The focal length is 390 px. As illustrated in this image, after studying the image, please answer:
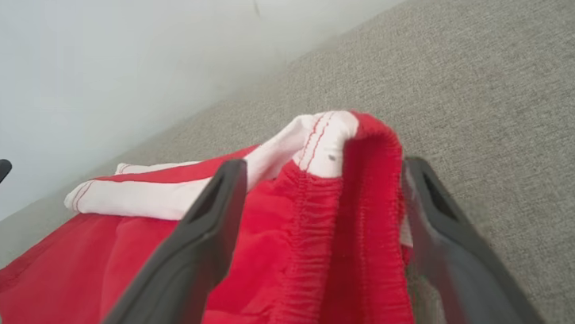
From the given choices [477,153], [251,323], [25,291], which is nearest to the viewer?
[251,323]

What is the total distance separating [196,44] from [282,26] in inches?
4.13

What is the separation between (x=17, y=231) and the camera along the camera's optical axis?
0.44 metres

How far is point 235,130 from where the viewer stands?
0.28 m

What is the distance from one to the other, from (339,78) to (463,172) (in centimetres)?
11.6

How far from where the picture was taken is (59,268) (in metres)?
0.30

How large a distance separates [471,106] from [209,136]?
7.66 inches

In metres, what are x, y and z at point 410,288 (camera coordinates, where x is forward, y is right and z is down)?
(0.144, 0.047, 0.049)

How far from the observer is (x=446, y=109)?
0.18 metres

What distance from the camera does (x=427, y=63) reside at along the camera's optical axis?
0.677ft

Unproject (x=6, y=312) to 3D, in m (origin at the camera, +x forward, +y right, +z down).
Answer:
(0.293, -0.196, 0.106)

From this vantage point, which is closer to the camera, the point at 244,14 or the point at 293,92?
the point at 293,92

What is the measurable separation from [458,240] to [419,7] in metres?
0.21

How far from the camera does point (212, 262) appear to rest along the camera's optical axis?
0.09 metres

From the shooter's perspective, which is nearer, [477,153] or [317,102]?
[477,153]

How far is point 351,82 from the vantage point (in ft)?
0.77

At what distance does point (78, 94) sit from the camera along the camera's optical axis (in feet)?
1.75
